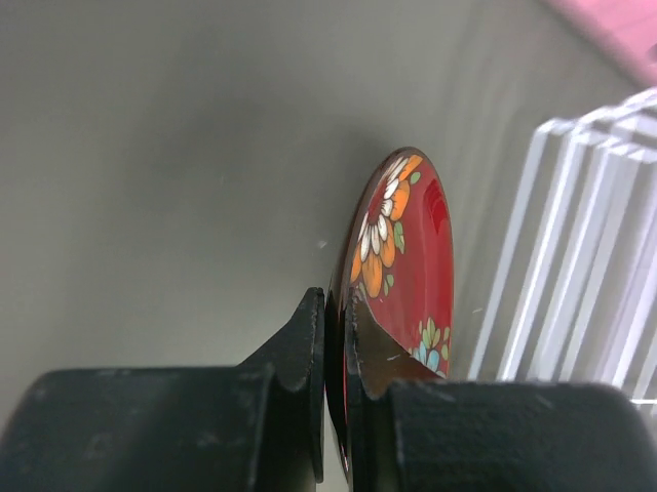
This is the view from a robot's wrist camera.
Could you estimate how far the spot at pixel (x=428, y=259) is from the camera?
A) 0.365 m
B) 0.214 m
B
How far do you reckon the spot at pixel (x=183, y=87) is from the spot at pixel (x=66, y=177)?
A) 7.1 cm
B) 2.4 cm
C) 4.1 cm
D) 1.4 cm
A
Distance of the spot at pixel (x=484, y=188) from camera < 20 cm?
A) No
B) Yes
A
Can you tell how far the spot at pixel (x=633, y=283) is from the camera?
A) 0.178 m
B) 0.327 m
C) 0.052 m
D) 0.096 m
B
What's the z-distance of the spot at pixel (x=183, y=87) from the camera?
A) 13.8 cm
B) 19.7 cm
B
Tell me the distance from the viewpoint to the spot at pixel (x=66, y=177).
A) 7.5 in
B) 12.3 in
A
